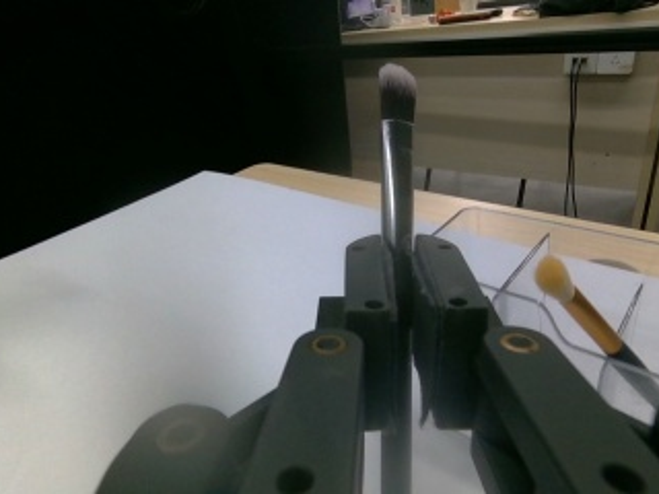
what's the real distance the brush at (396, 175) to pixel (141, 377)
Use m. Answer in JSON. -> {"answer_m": 0.282}
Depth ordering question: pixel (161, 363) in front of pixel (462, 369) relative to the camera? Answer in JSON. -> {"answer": false}
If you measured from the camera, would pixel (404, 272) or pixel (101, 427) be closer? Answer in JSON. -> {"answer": "pixel (404, 272)"}
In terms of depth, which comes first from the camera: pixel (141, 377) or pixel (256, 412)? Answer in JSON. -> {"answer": "pixel (256, 412)"}
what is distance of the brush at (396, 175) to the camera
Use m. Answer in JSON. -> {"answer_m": 0.084}
